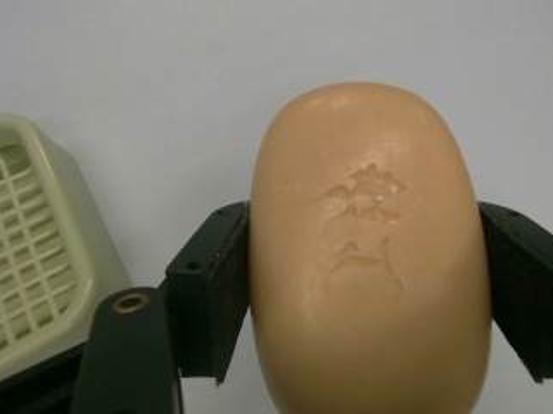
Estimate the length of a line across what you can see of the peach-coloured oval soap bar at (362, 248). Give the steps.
Real span ≈ 5.2 cm
Edges: (251, 248), (484, 248)
Span in the image = 484 − 251 = 233 px
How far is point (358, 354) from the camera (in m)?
0.07
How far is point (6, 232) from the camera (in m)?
0.17
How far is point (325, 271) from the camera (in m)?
0.07
